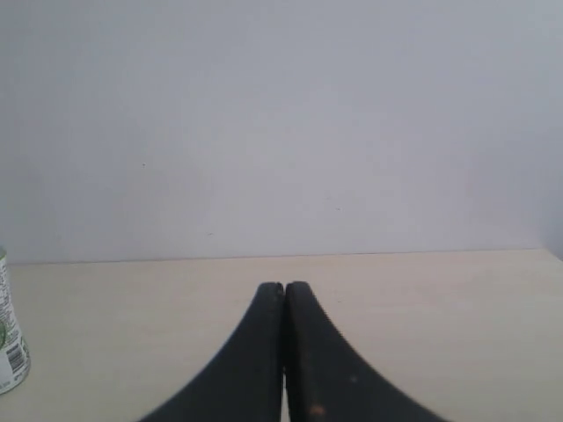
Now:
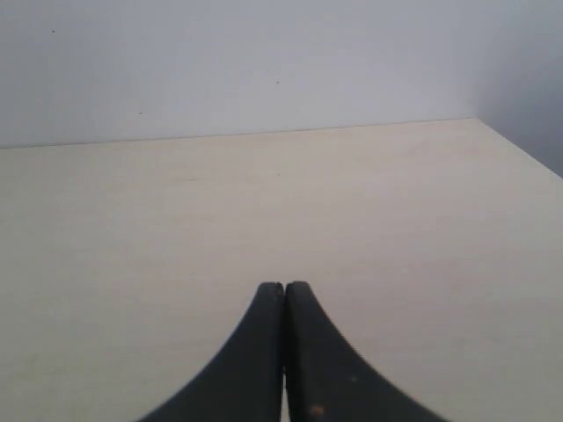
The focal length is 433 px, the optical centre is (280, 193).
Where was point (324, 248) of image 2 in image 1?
hidden
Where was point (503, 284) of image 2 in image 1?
out of view
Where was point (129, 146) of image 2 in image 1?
[196, 264]
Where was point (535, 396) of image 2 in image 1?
out of view
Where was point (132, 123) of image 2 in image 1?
[201, 243]
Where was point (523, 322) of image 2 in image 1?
out of view
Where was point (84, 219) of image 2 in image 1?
[151, 340]
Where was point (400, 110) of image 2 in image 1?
[461, 238]
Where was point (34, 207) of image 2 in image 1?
[107, 325]
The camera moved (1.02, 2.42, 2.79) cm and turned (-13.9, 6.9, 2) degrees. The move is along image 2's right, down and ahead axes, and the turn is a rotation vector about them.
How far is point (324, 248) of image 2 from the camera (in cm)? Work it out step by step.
Match in image 1: hidden, so can't triangulate
Depth ≈ 44.8 cm
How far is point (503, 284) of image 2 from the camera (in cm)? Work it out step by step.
Match in image 1: out of view, so can't triangulate
Depth ≈ 40.2 cm
